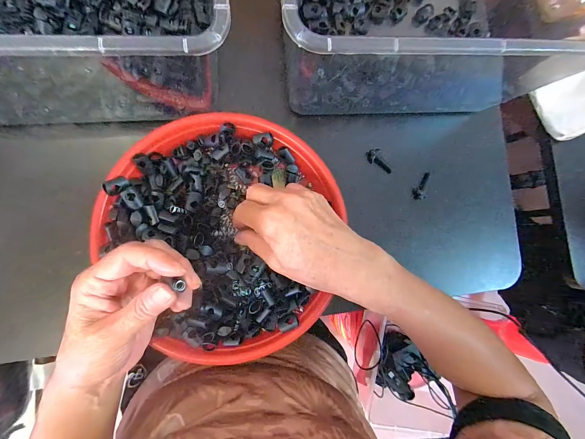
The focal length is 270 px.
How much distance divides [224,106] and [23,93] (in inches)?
7.27

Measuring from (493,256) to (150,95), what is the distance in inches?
16.84

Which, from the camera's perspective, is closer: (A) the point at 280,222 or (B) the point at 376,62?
(A) the point at 280,222

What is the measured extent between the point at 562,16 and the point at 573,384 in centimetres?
72.0

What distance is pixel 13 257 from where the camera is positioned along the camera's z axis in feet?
1.338

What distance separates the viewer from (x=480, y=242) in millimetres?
338

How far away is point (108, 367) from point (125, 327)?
36 mm

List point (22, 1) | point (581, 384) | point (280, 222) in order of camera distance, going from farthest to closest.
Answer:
point (581, 384), point (22, 1), point (280, 222)

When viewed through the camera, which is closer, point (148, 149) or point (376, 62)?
point (148, 149)

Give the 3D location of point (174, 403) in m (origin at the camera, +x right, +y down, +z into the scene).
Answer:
(-0.128, 0.200, 0.293)

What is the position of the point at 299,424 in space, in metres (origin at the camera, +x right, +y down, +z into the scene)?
(0.007, 0.200, 0.262)

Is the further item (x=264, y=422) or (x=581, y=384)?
(x=581, y=384)

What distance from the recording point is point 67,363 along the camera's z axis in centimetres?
18.9

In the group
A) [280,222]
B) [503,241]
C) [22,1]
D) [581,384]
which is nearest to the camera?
[280,222]

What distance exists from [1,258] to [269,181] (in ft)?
1.404

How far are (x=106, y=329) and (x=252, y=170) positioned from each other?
18.7 centimetres

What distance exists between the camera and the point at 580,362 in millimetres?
561

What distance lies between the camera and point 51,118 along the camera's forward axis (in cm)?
26.5

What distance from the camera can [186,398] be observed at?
0.960ft

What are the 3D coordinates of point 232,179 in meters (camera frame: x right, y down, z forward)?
(-0.064, -0.043, 0.286)

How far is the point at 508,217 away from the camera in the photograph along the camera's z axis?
1.088 ft

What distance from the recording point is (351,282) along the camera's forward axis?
211 millimetres

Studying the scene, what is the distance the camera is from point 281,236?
21.0 centimetres
